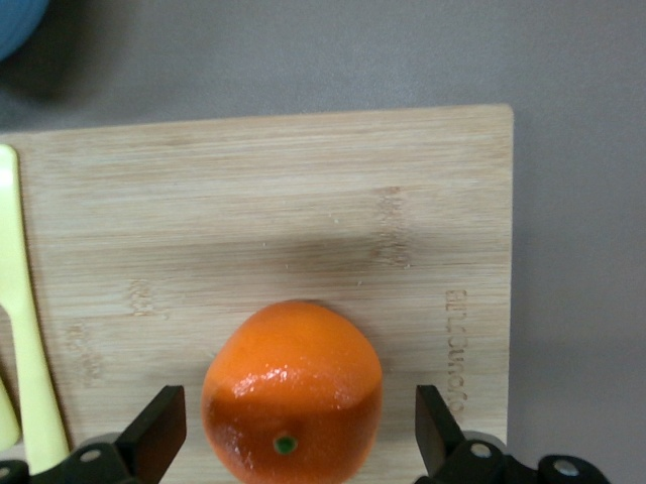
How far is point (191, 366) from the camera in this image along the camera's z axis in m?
0.194

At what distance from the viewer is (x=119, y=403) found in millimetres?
199

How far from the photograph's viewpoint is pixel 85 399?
199mm

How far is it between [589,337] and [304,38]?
20.4cm

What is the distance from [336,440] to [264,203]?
0.104 metres

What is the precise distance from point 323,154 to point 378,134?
0.085ft

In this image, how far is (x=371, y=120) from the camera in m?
0.174

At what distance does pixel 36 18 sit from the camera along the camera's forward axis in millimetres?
160

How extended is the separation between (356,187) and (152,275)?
4.18 inches

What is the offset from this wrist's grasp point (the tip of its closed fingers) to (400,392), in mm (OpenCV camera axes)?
(47, 10, 28)

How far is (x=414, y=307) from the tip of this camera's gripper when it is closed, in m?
0.065

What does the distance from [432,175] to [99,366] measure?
0.188m

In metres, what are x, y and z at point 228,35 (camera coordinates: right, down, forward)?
(-0.045, -0.098, 0.181)

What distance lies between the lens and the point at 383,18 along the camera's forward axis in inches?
7.01

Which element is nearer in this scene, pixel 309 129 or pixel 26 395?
pixel 309 129

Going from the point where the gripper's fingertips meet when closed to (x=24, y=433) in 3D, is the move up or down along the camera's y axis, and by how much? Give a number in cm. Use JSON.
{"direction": "down", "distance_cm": 3.3}

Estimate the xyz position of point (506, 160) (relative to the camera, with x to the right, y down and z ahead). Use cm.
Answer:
(8.1, -3.8, 17.4)

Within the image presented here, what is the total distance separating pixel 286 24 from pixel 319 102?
0.125ft

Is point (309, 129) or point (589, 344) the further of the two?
point (589, 344)

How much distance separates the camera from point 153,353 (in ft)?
0.636

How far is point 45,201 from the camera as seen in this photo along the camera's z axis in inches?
7.24

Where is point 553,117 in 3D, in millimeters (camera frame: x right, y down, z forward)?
(107, -61, 182)

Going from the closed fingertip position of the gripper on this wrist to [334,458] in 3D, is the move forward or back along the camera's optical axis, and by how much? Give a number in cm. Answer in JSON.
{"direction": "back", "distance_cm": 2.1}

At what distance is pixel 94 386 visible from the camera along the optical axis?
0.198m

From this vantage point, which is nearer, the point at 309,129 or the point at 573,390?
the point at 309,129
